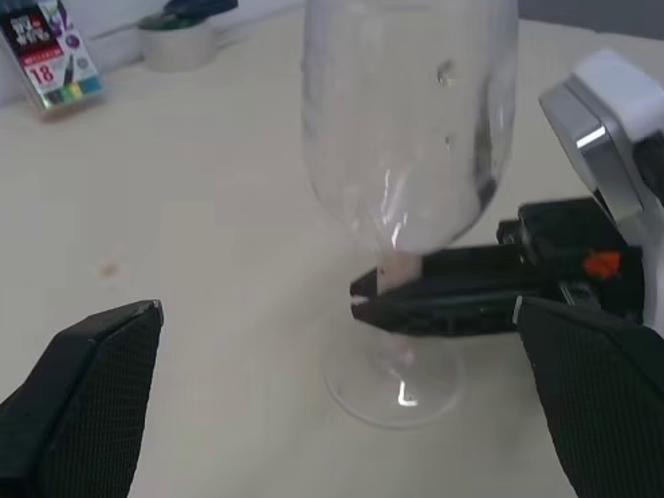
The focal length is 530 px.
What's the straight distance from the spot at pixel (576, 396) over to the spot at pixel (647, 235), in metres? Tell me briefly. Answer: Straight-line distance, the spot at pixel (576, 396) to the spot at pixel (647, 235): 0.11 metres.
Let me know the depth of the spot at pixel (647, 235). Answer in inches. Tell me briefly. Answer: The z-distance from the camera to the spot at pixel (647, 235) is 7 inches.
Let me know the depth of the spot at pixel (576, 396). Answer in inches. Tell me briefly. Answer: The spot at pixel (576, 396) lies at roughly 3 inches from the camera.
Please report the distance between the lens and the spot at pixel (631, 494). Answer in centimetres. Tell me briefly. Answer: Seen from the camera, the spot at pixel (631, 494) lies at a depth of 7 centimetres.
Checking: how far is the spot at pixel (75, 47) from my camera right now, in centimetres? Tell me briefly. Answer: The camera sees the spot at pixel (75, 47) at a depth of 51 centimetres.
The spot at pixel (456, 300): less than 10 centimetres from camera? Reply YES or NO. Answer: NO
